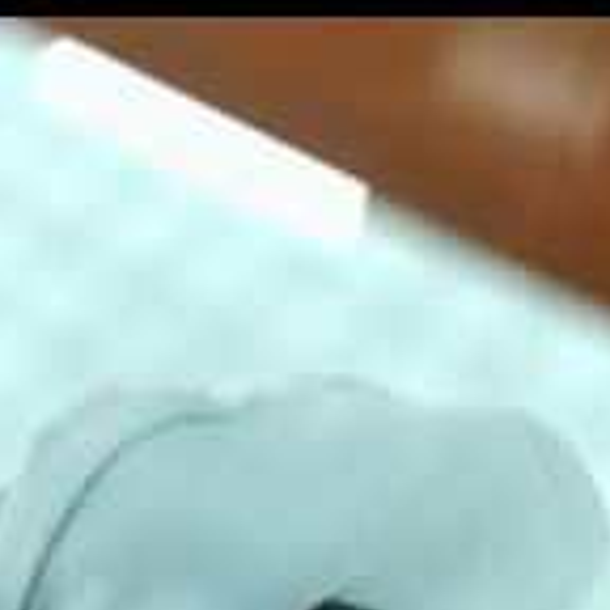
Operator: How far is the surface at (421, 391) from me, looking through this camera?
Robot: About 64.5 cm
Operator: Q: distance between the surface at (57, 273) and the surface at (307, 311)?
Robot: About 18.7 cm
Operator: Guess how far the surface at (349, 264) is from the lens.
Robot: About 70.7 cm
